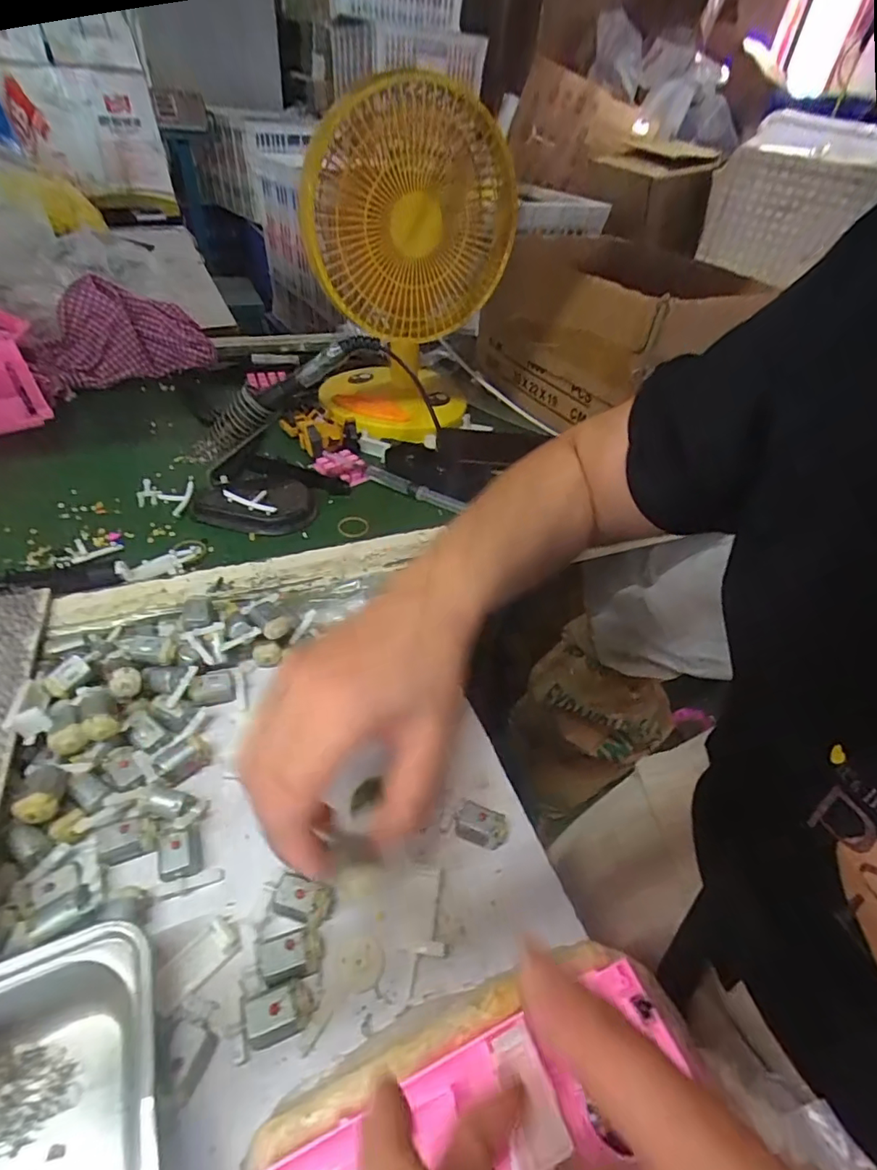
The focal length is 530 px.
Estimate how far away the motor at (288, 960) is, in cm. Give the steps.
Opposite edges: (257, 969), (321, 945)
Real size ≈ 3.3 cm
Size in the image = √((321 - 257)² + (969 - 945)²) = 68 px
Depth = focal length × real size / size in the image = 530 × 3.3 / 68 = 25.7 cm
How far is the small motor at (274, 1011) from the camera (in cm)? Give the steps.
Opposite edges: (243, 1030), (314, 999)
Real size ≈ 3.6 cm
Size in the image = √((314 - 243)² + (1030 - 999)²) = 77 px
Depth = focal length × real size / size in the image = 530 × 3.6 / 77 = 24.8 cm
